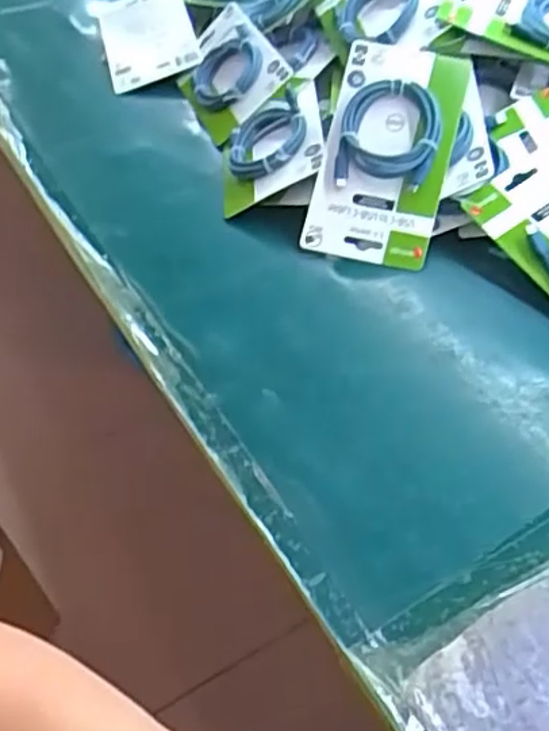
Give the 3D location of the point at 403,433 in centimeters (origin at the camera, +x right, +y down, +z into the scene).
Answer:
(8.2, 4.3, 48.9)

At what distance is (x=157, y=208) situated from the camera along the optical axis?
2.232 ft

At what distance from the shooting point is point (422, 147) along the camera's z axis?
597mm

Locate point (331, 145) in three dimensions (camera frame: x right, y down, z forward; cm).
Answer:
(4.7, -18.1, 63.3)

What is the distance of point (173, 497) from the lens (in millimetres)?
1746

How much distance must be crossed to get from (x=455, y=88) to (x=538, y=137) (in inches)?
3.07

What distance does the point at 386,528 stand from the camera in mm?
439

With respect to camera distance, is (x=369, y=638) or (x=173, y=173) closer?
(x=369, y=638)

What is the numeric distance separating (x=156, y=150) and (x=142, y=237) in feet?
0.391

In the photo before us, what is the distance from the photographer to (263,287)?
60.5cm

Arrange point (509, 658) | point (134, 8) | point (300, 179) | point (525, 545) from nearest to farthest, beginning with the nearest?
point (509, 658) < point (525, 545) < point (300, 179) < point (134, 8)

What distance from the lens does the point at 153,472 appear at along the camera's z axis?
176.0cm

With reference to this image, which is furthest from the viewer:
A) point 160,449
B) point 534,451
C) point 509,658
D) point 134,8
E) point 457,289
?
point 160,449

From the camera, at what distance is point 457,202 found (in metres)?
0.607

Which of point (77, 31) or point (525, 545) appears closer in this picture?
point (525, 545)

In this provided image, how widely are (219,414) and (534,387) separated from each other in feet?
0.691

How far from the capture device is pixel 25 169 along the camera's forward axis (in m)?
0.724

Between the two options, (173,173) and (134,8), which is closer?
(173,173)

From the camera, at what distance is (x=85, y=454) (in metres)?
1.810

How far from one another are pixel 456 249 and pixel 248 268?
168 mm

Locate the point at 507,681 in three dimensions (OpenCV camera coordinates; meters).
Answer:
(0.114, 0.155, 0.375)

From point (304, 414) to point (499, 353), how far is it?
0.146m

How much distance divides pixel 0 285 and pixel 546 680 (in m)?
1.942
